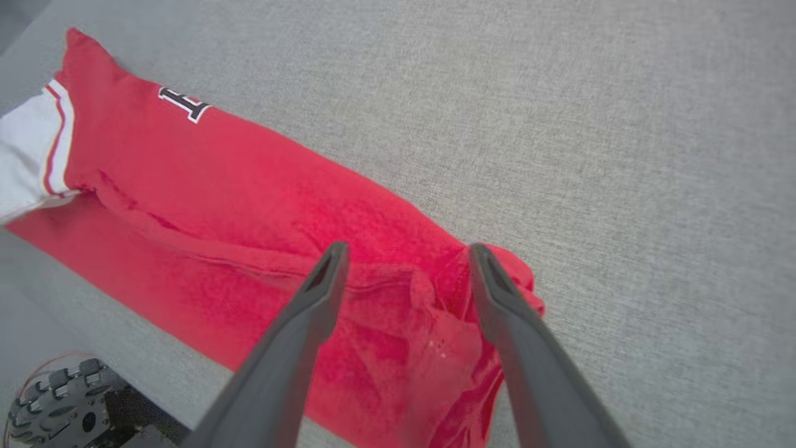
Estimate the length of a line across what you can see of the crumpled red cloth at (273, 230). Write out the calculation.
True size ≈ 13.3 cm
Opposite edges: (200, 352), (320, 155)
Size in the image = √((320 - 200)² + (352 - 155)²) = 231 px
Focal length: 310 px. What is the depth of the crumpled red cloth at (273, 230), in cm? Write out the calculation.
Depth = focal length × true size / size in the image = 310 × 13.3 / 231 = 17.8 cm
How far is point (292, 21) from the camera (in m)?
0.24
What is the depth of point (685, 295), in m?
0.13
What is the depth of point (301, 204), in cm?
16.9
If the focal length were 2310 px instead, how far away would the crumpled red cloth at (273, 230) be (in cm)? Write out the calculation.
Depth = focal length × true size / size in the image = 2310 × 13.3 / 231 = 133.0 cm
